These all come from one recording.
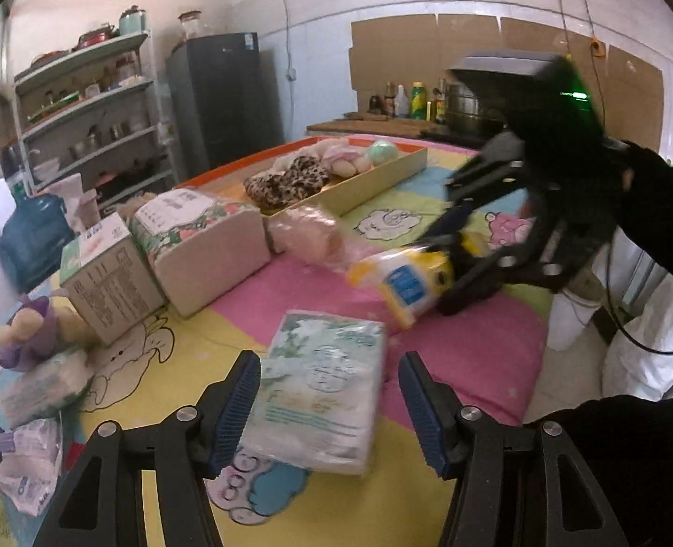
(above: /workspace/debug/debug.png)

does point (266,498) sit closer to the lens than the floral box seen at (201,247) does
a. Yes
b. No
a
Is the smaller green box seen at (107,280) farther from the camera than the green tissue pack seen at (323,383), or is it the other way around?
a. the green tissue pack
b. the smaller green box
b
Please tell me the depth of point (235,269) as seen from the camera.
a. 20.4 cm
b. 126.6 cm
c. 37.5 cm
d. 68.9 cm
a
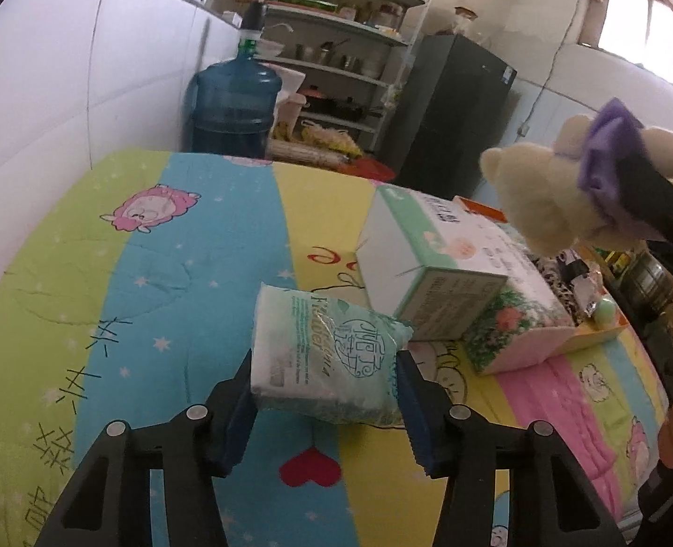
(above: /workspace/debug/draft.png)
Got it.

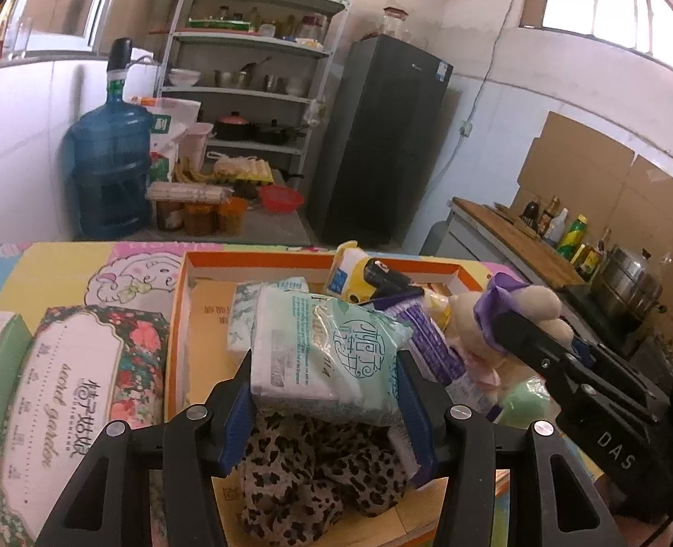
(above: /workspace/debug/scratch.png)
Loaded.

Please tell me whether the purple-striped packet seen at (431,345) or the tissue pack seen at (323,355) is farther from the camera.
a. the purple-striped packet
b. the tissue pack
a
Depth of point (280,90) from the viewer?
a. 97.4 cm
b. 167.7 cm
b
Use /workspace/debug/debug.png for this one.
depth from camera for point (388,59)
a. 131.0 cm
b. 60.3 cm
a
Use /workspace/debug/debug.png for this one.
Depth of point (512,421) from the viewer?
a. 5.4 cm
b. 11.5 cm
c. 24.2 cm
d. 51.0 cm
b
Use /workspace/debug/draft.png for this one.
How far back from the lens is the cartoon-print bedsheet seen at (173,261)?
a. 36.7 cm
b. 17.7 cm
b
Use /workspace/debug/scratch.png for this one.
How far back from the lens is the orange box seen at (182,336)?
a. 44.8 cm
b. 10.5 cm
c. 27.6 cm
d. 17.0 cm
d
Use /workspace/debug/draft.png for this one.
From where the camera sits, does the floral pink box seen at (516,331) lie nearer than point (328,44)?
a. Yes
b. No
a
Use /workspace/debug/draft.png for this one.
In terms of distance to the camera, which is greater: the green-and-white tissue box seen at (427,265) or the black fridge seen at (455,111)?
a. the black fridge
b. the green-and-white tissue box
a
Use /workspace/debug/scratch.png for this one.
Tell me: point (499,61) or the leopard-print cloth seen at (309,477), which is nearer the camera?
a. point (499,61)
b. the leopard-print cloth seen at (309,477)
b
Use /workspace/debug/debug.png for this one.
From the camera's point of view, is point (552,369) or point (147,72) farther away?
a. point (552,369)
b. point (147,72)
b
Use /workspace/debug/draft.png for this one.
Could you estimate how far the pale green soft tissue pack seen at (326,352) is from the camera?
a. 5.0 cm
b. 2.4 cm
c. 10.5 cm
c
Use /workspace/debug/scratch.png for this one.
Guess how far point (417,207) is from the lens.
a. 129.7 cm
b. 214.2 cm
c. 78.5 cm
b
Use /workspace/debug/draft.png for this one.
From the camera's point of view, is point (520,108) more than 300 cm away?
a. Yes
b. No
b
